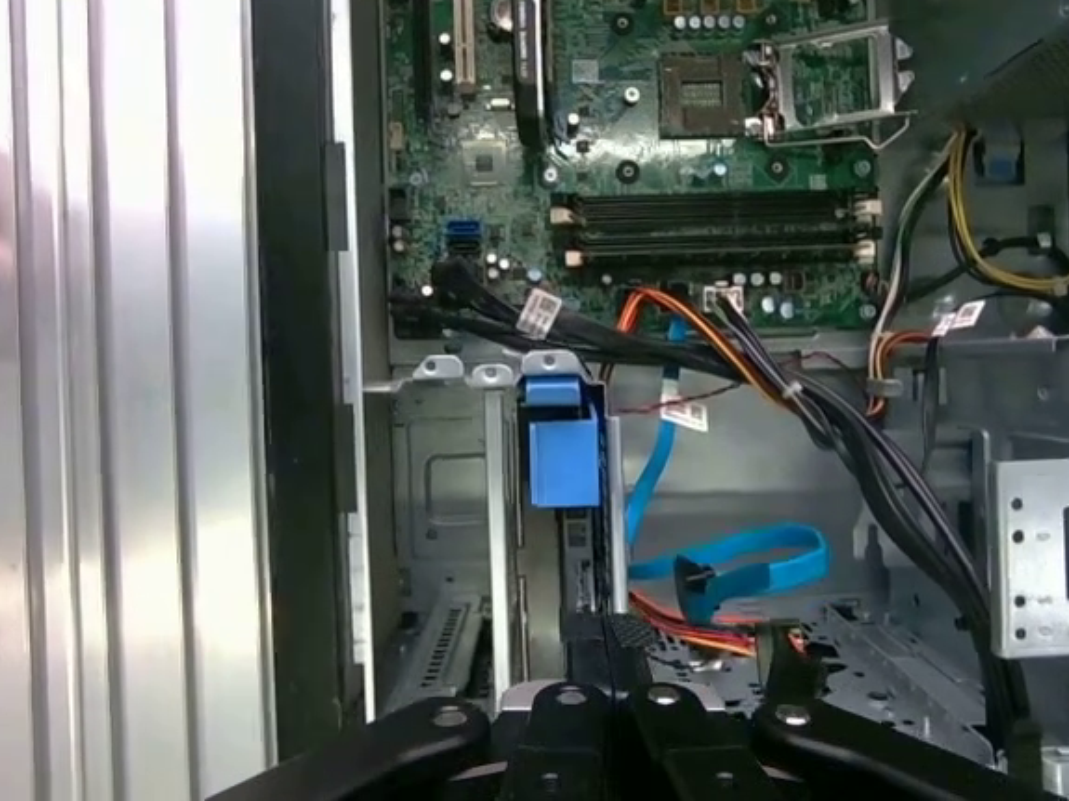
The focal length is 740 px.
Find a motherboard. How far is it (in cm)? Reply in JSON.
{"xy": [595, 131], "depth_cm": 36.7}
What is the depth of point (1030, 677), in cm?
25.9
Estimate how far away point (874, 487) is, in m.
0.273
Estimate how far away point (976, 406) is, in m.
0.289
